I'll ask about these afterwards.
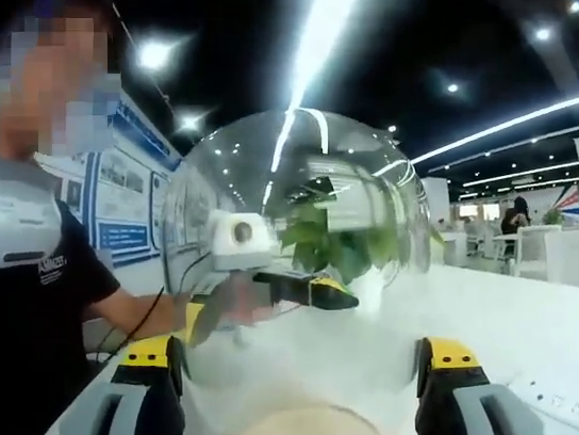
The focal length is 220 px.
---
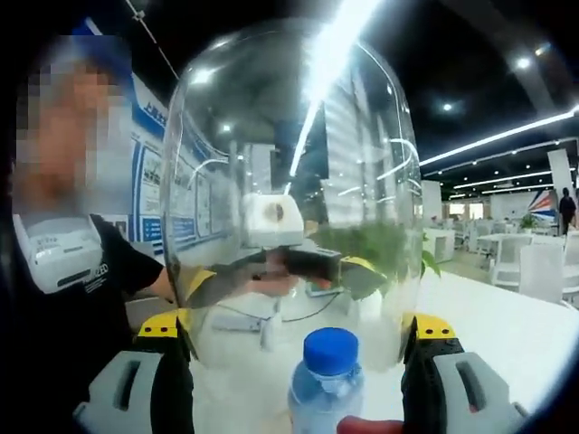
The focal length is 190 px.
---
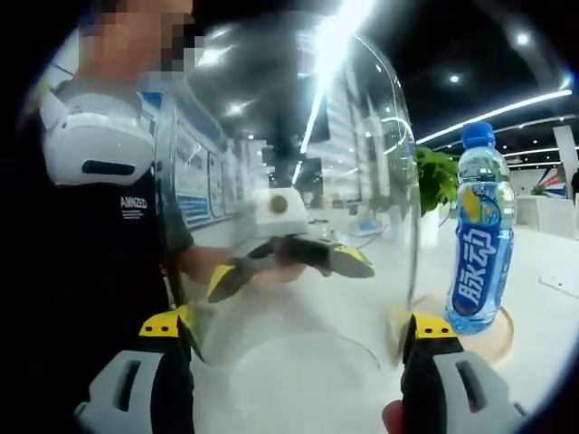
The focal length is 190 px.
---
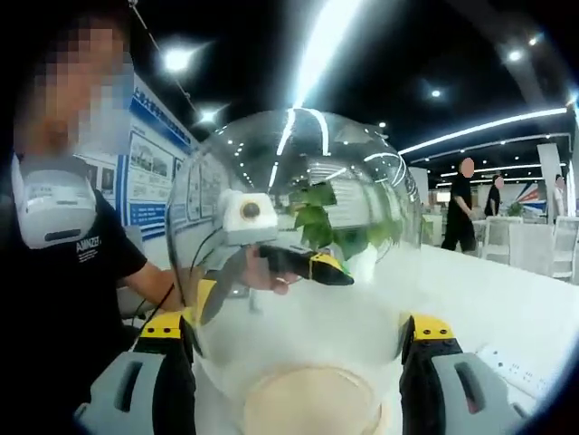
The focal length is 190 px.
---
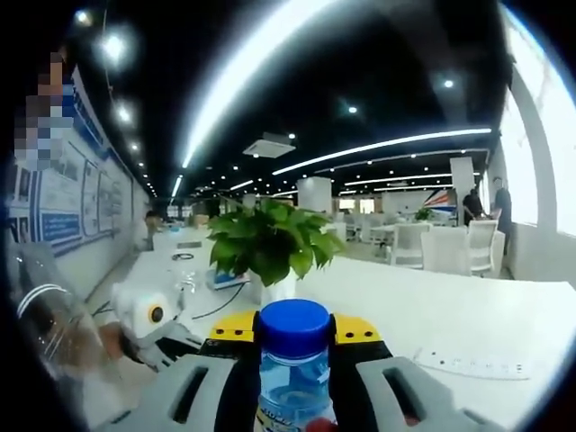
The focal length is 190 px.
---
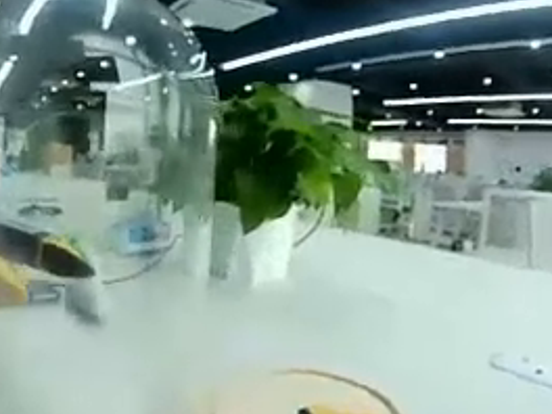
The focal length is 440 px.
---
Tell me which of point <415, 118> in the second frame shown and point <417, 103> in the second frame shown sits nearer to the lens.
point <417, 103> in the second frame shown

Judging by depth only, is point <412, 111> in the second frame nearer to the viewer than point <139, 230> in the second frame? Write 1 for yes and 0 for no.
0

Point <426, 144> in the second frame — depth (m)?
2.99

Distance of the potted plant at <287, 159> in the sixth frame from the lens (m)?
0.63

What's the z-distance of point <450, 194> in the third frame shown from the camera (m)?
0.38

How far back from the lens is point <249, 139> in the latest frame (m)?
0.62

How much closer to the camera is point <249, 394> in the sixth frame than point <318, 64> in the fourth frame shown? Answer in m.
1.50

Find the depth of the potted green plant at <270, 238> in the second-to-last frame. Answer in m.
0.44

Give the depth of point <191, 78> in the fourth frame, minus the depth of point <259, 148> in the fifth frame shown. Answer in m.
-2.02

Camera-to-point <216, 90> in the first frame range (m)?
2.57

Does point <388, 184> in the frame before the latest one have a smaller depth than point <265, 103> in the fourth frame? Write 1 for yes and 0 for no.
0

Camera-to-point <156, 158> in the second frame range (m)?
1.77

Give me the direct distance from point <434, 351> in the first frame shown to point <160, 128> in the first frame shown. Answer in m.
3.69

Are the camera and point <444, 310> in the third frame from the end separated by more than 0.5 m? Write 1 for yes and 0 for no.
0

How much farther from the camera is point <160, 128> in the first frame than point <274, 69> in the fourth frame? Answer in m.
0.88

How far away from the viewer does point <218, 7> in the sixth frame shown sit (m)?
3.96

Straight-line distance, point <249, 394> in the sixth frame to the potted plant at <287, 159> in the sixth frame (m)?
0.37

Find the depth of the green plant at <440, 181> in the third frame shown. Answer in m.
0.39

